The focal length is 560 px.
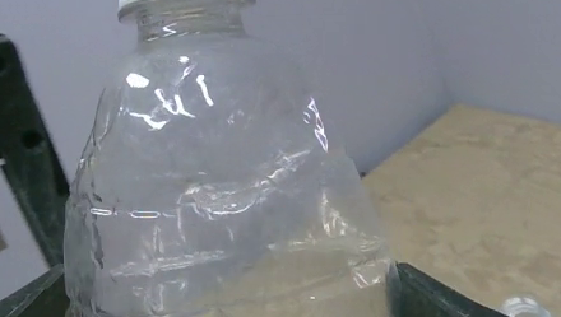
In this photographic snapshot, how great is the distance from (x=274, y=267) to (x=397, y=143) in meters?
0.87

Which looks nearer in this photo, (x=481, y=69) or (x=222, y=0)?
(x=222, y=0)

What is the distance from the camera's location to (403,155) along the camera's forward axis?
2.993ft

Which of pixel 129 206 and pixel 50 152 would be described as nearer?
pixel 129 206

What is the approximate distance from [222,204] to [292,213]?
0.01 metres

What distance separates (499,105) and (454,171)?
157mm

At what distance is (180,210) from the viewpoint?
0.369ft

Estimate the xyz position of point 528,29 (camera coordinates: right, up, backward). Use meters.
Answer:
(0.333, 0.174, -0.761)

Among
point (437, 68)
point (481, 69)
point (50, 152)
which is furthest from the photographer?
point (437, 68)

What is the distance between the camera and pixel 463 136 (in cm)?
88.2

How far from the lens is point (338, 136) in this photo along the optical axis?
90.2 centimetres

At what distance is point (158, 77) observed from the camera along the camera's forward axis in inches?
4.76

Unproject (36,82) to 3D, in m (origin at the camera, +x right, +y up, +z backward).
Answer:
(-0.308, 0.096, -0.675)

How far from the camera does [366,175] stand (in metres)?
0.91

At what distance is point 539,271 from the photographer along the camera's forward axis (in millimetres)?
617

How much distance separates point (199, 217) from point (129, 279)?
0.062 feet

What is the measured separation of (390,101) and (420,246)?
0.29 m

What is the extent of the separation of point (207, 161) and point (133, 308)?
3.3cm

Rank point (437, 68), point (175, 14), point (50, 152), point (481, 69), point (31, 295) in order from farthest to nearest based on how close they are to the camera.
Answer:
point (437, 68), point (481, 69), point (50, 152), point (175, 14), point (31, 295)

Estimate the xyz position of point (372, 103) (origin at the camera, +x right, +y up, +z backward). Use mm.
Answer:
(149, 90, -917)

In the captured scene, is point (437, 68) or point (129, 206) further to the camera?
point (437, 68)

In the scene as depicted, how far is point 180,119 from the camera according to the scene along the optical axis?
0.12m

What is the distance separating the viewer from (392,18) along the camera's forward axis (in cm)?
89.4
